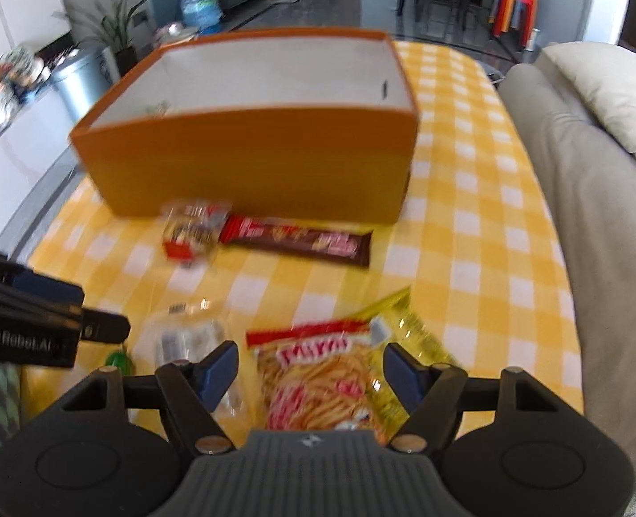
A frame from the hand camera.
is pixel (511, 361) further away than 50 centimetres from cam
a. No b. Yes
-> a
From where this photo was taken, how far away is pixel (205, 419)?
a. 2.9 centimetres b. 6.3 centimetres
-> b
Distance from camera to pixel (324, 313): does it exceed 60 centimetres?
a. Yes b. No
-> b
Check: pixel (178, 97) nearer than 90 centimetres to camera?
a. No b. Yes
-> b
